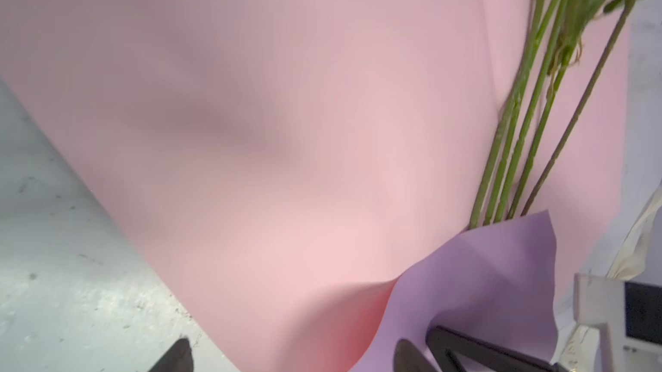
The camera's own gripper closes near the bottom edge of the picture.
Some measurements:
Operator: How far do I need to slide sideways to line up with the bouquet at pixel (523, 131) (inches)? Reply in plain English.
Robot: The left/right gap between the gripper fingers and the bouquet at pixel (523, 131) measures 8.0 in to the right.
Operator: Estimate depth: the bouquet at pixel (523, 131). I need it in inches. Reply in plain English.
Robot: From the viewpoint of this photo, the bouquet at pixel (523, 131) is 10.1 in away.
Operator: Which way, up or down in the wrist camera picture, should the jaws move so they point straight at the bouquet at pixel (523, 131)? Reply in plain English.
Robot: In image space, the end effector points at the bouquet at pixel (523, 131) after moving up.
